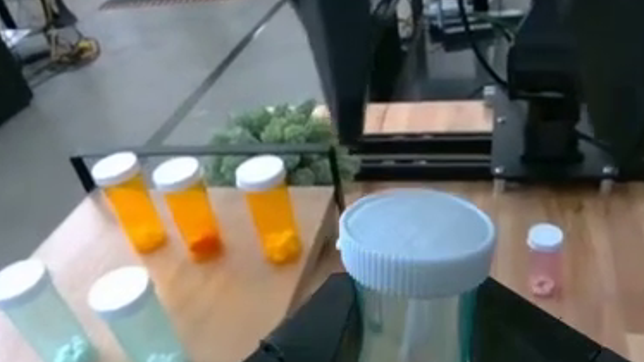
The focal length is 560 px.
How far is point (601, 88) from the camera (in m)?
0.11
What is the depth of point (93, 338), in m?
0.30
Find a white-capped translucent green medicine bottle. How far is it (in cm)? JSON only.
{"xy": [19, 290], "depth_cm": 25.2}
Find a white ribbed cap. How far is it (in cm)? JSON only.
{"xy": [419, 235], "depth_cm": 9.8}
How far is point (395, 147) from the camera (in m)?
0.66
